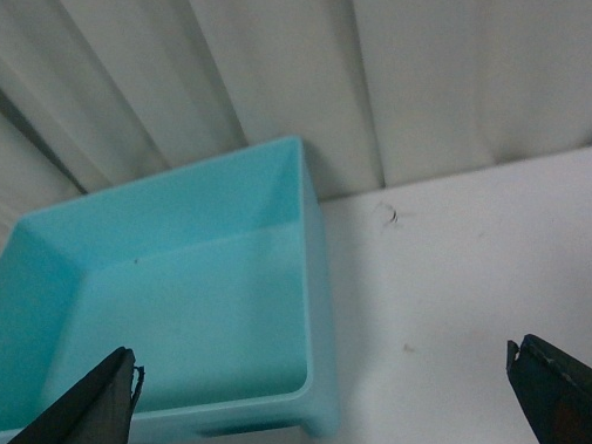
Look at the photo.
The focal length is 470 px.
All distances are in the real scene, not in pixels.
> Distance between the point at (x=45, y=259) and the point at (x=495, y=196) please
I get 46.1 cm.
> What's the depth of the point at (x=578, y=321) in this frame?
Roughly 34.5 cm from the viewpoint.
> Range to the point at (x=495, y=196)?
The point at (x=495, y=196) sits about 43.7 cm away.
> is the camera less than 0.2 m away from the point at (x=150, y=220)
no
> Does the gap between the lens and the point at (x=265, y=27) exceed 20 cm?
yes
